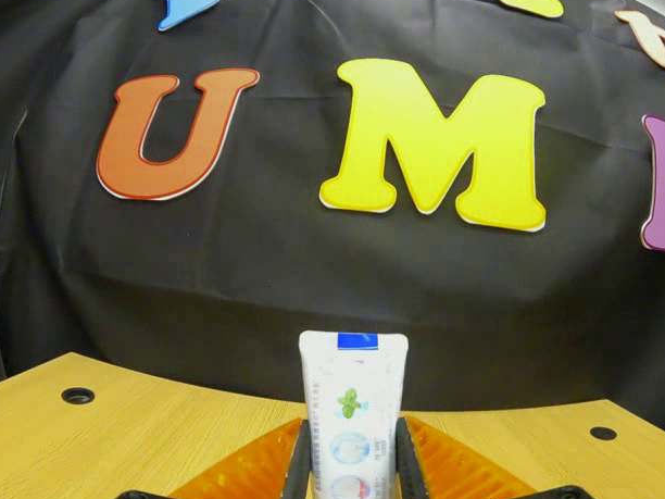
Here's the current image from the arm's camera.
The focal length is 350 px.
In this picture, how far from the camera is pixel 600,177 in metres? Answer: 0.477 meters
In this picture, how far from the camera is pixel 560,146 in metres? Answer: 0.487 meters
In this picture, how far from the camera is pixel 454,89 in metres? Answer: 0.491 meters
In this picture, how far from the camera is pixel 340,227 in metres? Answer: 0.489 meters
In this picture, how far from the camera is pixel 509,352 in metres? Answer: 0.470 meters
